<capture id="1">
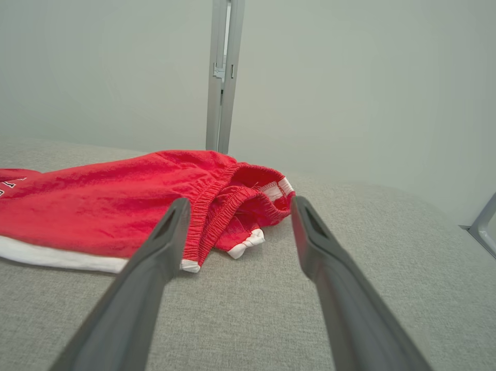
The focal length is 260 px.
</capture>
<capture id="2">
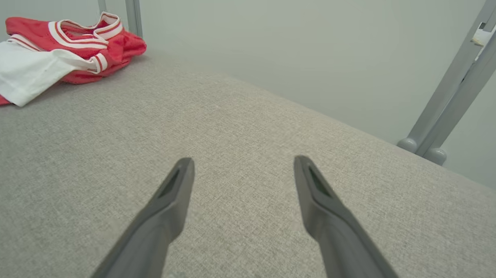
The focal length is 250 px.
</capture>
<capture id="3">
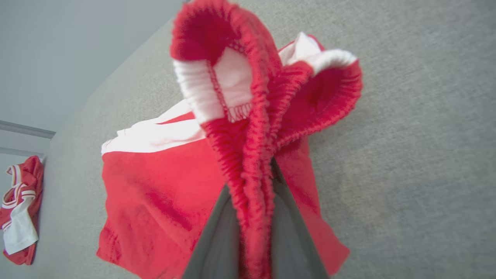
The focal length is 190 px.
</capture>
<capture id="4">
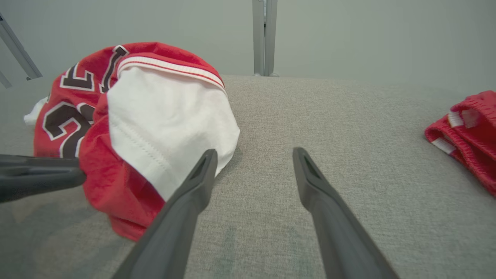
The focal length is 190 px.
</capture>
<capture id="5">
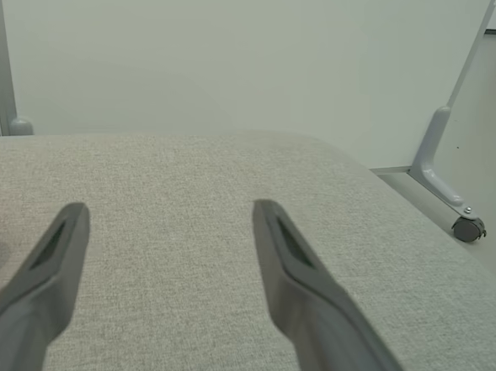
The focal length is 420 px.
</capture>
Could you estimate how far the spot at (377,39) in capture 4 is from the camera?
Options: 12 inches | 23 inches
23 inches
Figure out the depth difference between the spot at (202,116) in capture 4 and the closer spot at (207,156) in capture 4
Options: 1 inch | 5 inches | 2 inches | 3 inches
2 inches
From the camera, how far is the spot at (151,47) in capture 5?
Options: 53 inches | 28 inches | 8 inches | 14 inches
28 inches
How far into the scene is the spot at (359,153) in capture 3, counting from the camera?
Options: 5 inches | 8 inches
5 inches
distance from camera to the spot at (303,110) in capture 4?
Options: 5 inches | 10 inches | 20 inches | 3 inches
10 inches
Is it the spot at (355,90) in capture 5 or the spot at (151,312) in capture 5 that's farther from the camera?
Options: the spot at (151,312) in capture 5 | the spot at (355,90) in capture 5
the spot at (355,90) in capture 5
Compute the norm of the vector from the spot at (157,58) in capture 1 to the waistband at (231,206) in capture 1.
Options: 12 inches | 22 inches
22 inches
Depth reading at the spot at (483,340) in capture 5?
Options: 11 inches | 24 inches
11 inches
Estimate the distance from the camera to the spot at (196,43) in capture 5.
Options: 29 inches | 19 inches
29 inches
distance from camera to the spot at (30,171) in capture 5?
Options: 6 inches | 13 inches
13 inches
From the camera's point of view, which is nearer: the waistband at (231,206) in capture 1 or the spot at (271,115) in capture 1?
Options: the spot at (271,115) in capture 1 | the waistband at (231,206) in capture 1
the waistband at (231,206) in capture 1
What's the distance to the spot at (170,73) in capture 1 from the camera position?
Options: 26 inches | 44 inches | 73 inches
26 inches
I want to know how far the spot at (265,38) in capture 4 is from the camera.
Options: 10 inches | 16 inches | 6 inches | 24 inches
24 inches
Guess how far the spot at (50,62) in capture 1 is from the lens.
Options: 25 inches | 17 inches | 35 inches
25 inches
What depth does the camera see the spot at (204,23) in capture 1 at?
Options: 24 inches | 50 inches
24 inches
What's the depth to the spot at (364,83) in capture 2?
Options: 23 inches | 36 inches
23 inches
